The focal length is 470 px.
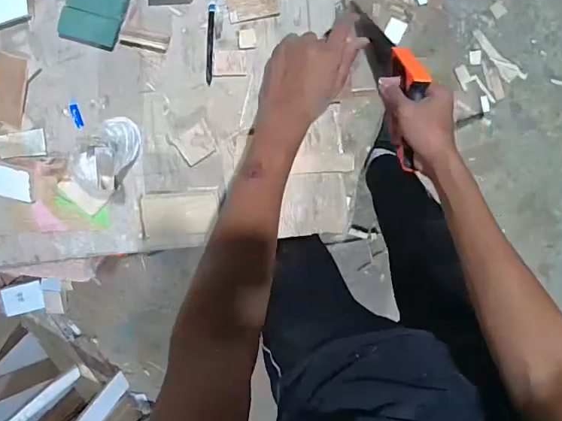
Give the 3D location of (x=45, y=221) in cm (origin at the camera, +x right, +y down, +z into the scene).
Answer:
(-37.1, 1.3, 65.8)

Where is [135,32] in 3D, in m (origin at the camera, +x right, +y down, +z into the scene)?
(-0.190, -0.224, 0.538)

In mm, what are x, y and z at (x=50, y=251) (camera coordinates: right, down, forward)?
(-374, 61, 677)

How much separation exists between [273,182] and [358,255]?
1.011 metres

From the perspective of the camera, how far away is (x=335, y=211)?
0.637 meters

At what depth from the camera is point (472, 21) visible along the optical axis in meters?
1.139

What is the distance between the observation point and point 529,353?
35.2 cm

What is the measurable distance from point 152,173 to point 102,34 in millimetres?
202

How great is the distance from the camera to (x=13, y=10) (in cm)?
50.7

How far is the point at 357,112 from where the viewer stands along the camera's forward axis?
1.290m

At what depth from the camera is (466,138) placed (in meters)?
1.276

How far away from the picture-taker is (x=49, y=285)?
1564mm

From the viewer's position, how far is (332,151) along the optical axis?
59.6 cm

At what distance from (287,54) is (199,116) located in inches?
6.08

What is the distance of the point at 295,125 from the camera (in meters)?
0.480
